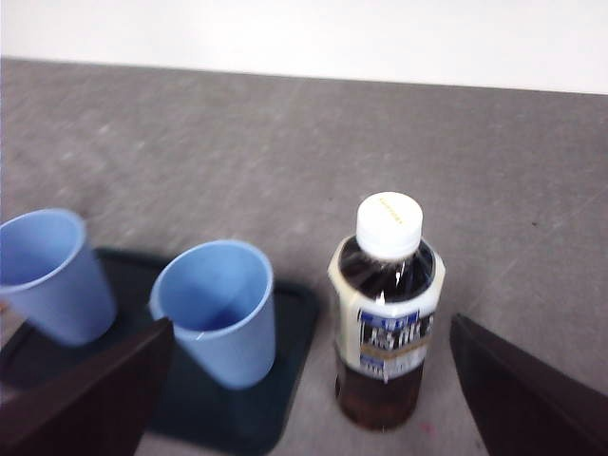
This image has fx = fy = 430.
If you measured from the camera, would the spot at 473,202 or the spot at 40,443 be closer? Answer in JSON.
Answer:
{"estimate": "spot at 40,443"}
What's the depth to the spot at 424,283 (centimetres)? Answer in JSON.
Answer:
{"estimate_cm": 21.1}
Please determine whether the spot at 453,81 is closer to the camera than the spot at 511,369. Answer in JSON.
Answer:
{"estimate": false}
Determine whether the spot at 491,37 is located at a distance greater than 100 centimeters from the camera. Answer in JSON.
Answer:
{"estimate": false}
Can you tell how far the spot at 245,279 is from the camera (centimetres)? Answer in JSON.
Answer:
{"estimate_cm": 33.7}
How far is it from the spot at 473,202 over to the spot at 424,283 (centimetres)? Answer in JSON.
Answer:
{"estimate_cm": 31.3}
